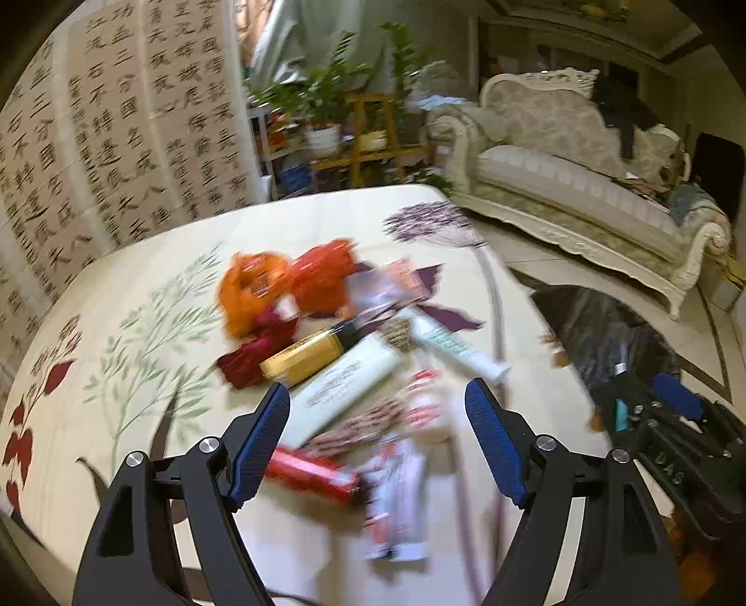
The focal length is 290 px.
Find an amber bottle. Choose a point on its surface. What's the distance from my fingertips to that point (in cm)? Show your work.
Where the fingertips would meet: pixel (376, 387), depth ≈ 13.1 cm
Amber bottle: pixel (306, 357), depth ≈ 18.2 cm
Forward = object depth − fingertip depth = 18.2 − 13.1 = 5.1 cm
Right of the fingertips ≈ -4.6 cm
Down from the fingertips ≈ -0.6 cm
Distance = √(forward² + right² + down²) = √(5.1² + (-4.6)² + (-0.6)²) = 6.9 cm
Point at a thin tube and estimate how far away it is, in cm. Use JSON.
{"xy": [459, 347], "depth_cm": 18.7}
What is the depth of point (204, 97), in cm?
62.3
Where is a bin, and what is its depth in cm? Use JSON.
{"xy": [606, 336], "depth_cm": 33.0}
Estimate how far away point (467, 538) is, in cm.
11.0
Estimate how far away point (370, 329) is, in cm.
20.5
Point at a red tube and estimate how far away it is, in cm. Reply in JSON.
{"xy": [310, 473], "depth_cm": 12.2}
